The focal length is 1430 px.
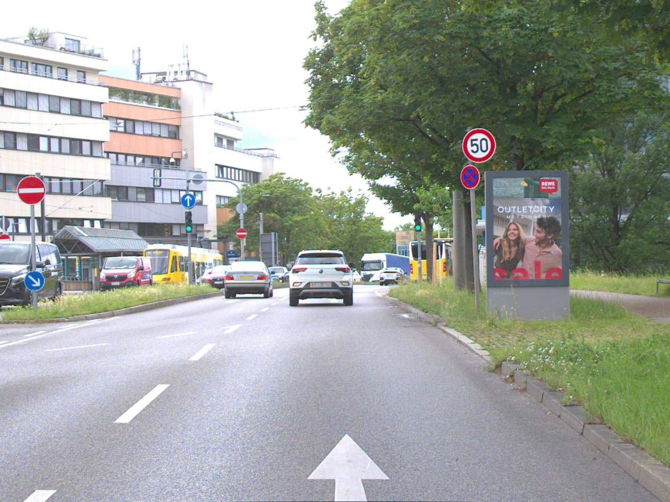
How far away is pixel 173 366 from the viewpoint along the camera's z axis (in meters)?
16.6

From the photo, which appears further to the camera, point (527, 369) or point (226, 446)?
point (527, 369)

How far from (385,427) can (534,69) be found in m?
16.5

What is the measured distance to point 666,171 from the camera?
2917 inches

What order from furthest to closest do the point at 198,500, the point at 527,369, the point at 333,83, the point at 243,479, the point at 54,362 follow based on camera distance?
the point at 333,83 > the point at 54,362 > the point at 527,369 > the point at 243,479 > the point at 198,500

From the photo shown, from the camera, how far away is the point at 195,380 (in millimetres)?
15165

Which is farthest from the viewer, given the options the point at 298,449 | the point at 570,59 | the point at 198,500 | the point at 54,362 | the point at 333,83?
the point at 333,83

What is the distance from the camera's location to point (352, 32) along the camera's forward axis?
112ft

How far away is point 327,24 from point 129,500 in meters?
27.5

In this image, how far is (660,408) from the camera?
395 inches

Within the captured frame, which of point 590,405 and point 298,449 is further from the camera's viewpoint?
point 590,405

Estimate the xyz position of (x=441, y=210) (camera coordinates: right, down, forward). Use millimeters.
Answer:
(3860, -1451, 51705)

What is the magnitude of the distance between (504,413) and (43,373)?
6203 millimetres

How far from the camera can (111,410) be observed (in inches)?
482

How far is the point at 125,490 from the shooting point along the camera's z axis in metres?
8.51

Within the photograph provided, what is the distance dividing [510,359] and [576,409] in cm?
473

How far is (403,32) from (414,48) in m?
0.42

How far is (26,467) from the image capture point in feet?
30.2

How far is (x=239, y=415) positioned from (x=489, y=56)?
52.3ft

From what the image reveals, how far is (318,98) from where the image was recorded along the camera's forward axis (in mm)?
35803

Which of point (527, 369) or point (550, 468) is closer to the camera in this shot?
point (550, 468)

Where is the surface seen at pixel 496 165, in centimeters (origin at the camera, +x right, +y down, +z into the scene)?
(334, -176, 2964)

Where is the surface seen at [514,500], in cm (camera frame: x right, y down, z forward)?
(102, 142, 821)
